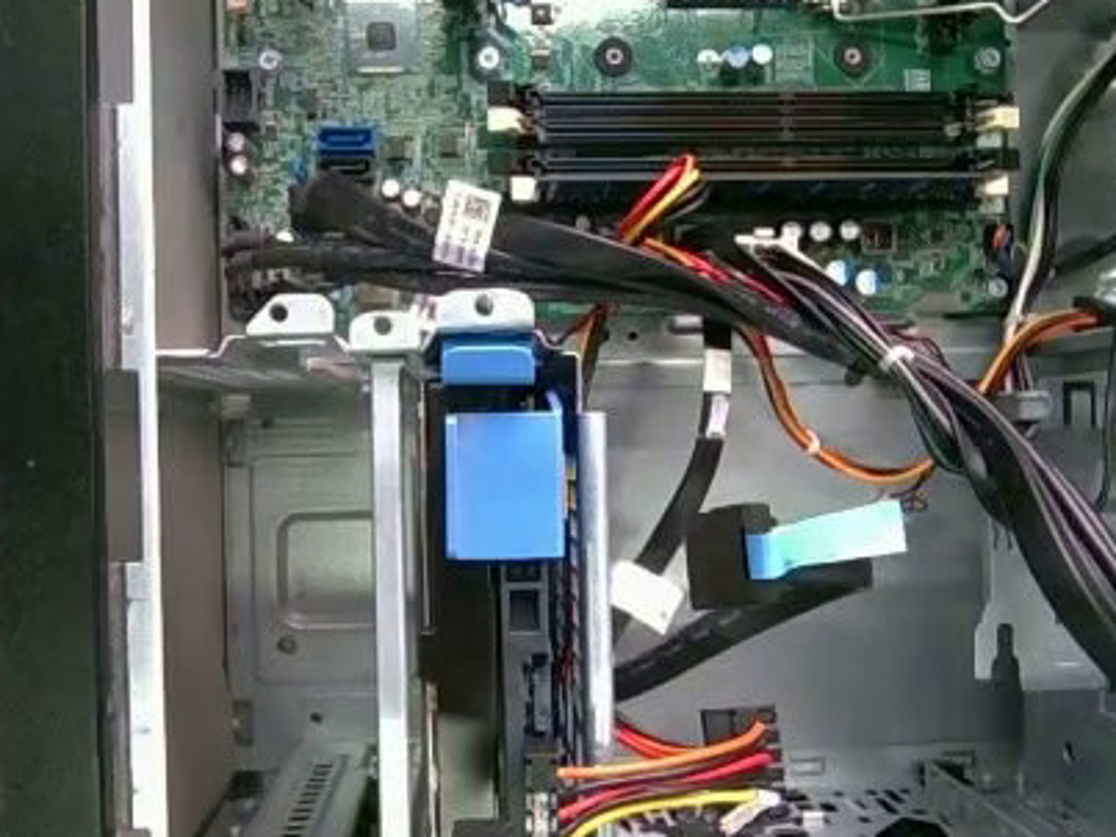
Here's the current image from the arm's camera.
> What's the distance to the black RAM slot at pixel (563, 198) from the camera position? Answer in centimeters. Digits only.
32.2
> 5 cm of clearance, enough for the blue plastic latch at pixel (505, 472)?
Yes
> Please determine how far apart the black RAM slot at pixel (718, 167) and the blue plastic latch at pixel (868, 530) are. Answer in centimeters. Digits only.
19.1
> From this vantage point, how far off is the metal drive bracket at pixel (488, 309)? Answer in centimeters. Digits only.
19.5
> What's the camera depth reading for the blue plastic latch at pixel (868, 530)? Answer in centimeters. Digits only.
16.4
